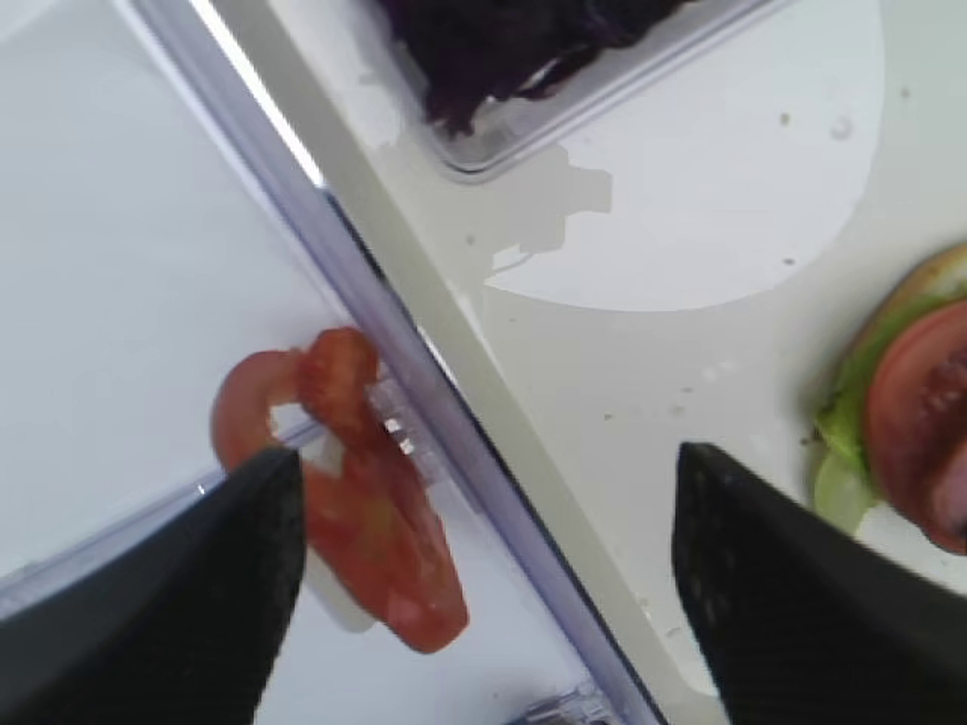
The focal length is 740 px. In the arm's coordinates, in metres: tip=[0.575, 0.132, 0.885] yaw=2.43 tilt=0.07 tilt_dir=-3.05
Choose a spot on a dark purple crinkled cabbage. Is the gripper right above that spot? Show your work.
Dark purple crinkled cabbage: at (478, 52)
Spot straight below the gripper: (469, 314)
Gap right in the picture ≈ 0.002 m
Gap up in the picture ≈ 0.070 m
Picture right, in the arm's axes = (cos(yaw), sin(yaw)) = (cos(2.43), sin(2.43)) = (-0.757, 0.653)
Picture up, in the arm's axes = (-sin(yaw), cos(yaw)) = (-0.653, -0.757)
Move = gap right · picture right + gap up · picture up = 0.002 · (-0.757, 0.653) + 0.070 · (-0.653, -0.757) = (-0.047, -0.052) m
New position = tip + move = (0.575, 0.132) + (-0.047, -0.052) = (0.528, 0.080) m
Distance to move = √((-0.047)² + (-0.052)²) = 0.070 m
Lined up (within 0.02 m)? 0.070 ≥ 0.02, so no
